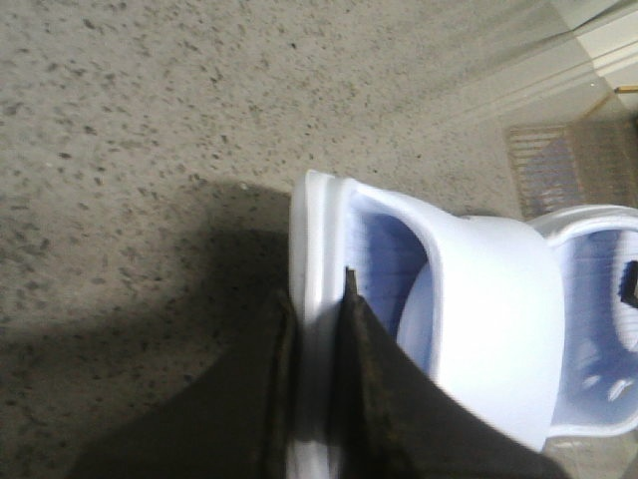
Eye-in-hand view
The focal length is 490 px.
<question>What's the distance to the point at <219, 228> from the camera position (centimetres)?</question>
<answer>16.3</answer>
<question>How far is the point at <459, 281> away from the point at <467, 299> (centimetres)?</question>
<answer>0.7</answer>
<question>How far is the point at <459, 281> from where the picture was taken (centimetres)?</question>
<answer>16.0</answer>
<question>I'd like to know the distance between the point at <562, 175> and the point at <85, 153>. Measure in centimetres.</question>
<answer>53.9</answer>
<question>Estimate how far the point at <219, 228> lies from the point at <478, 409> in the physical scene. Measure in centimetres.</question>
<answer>10.6</answer>
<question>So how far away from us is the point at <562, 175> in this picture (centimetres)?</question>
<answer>55.4</answer>
